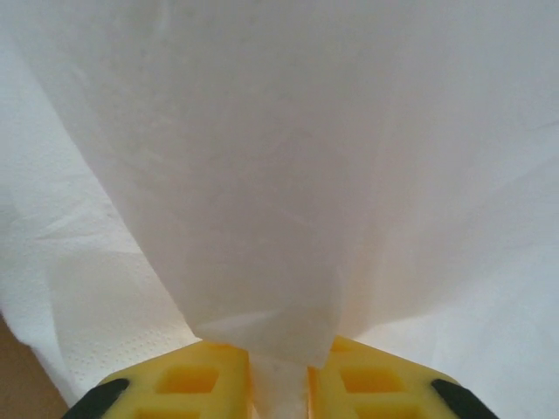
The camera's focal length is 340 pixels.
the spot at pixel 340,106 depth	0.08 m
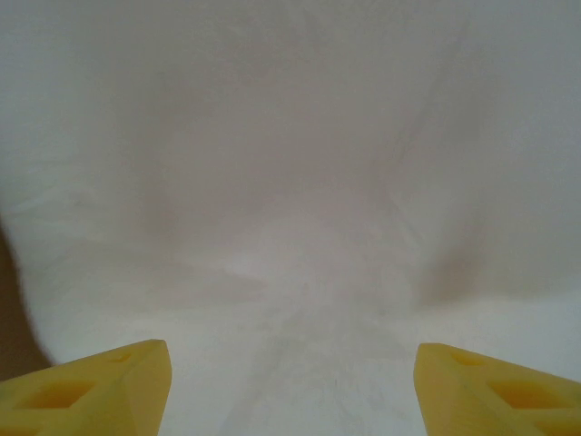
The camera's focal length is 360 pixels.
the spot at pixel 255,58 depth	0.08 m
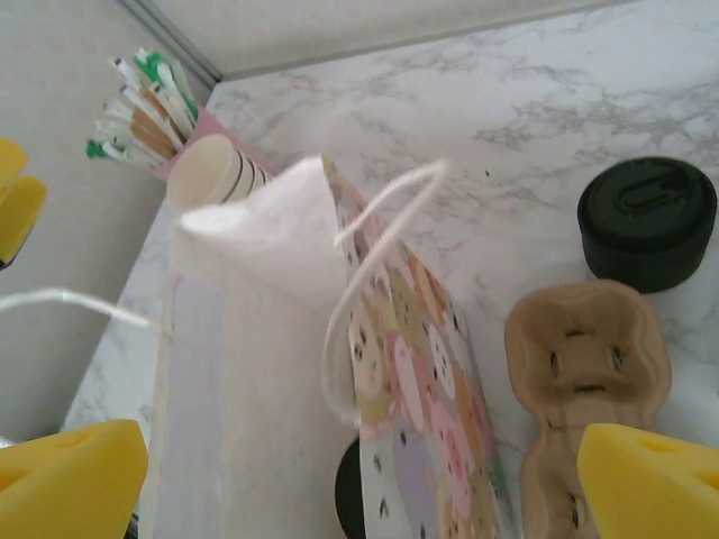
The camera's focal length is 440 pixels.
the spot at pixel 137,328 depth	0.68 m
